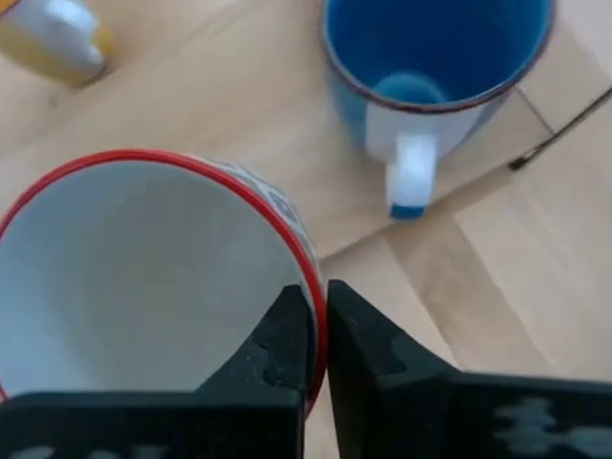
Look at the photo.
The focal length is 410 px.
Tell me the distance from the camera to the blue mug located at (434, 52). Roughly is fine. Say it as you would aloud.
twenty-one centimetres
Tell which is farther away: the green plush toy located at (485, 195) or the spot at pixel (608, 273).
green plush toy not found
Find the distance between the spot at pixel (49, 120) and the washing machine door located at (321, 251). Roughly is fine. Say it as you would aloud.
can't see any washing machine door
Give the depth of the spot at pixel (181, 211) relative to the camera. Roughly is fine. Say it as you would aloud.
twelve centimetres
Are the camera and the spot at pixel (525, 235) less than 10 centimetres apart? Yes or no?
no
